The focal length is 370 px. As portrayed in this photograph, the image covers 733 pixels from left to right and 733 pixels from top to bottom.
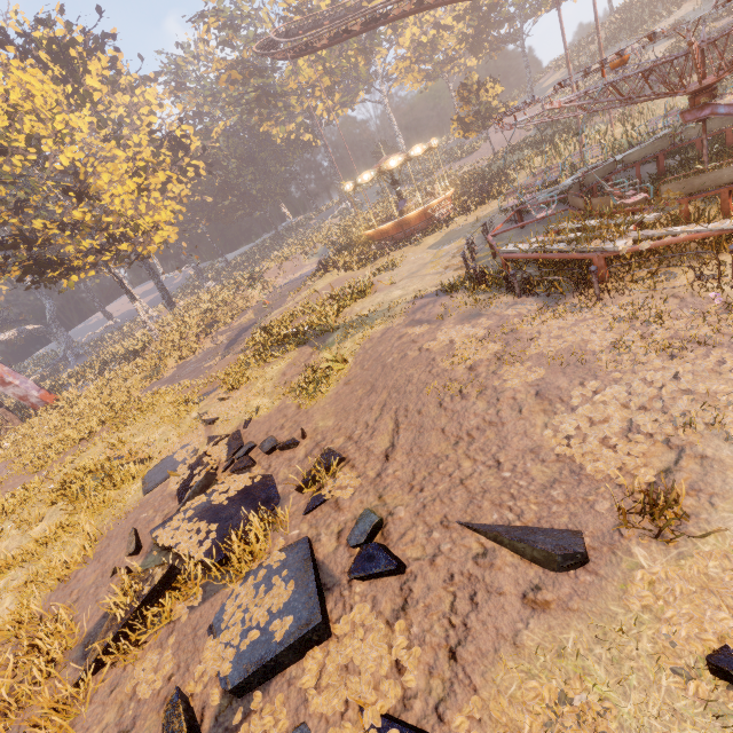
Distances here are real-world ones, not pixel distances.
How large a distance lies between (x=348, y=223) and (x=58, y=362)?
58.1 metres

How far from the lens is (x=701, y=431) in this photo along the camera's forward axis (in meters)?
4.40

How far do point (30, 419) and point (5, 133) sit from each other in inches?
749

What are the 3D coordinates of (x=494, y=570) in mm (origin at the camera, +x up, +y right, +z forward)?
(-2325, 1452, 4168)

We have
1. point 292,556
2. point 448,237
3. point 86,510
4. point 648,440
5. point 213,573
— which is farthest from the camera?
point 448,237

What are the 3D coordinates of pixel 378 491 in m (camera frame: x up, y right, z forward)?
(-2.07, 0.20, 6.05)

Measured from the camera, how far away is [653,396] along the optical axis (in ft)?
16.4

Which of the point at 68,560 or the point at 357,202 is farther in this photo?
the point at 357,202

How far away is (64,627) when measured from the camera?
6.34 metres

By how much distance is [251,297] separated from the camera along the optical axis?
126 ft

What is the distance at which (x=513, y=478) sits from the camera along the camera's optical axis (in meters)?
5.14

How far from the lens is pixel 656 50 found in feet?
110

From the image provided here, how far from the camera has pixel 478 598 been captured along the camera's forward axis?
157 inches

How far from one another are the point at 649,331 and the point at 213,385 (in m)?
14.2

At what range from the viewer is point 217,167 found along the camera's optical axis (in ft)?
199

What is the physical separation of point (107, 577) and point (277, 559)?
4297mm

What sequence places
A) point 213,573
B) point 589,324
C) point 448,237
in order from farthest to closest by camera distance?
point 448,237, point 589,324, point 213,573

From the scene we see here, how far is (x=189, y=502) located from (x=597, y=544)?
24.3 ft

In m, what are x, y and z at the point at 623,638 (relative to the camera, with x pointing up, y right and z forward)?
(-2.38, 2.25, 3.21)

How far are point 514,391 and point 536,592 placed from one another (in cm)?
320

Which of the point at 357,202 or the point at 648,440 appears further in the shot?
the point at 357,202

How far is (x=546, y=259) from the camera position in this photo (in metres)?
10.1

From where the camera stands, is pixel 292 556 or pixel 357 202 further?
pixel 357 202
